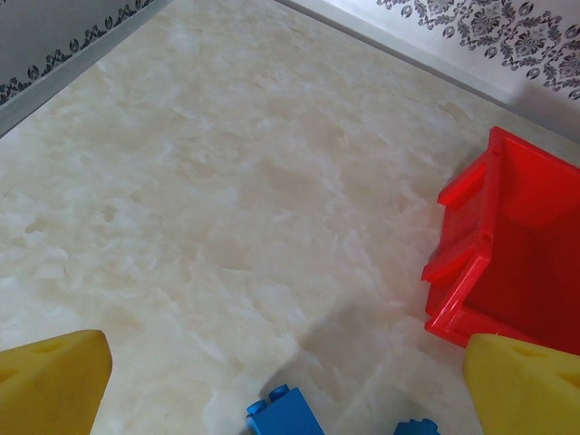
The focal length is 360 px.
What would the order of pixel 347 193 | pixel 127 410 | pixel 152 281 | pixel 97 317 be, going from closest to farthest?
pixel 127 410, pixel 97 317, pixel 152 281, pixel 347 193

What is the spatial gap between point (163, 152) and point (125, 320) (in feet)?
0.48

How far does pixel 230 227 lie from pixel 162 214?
0.177 ft

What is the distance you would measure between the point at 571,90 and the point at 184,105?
1.555 feet

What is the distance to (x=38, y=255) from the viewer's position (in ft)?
0.80

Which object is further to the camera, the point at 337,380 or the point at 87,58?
the point at 87,58

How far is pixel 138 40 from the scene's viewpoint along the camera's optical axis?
373 millimetres

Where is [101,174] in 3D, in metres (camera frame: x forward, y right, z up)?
(0.285, -0.146, 0.037)

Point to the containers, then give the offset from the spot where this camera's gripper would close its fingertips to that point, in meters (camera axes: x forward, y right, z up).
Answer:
[507, 236], offset (0.256, 0.221, 0.019)

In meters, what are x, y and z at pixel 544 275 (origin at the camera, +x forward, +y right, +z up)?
(0.329, 0.243, -0.051)

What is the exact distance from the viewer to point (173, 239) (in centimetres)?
27.1

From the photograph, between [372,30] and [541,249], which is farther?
[372,30]

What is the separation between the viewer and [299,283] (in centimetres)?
27.8

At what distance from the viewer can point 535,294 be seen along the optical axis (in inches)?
12.63

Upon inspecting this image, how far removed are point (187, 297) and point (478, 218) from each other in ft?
0.74

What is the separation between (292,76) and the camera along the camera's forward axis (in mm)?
401

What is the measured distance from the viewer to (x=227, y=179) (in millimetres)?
310

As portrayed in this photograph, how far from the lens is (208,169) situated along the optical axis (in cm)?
31.1
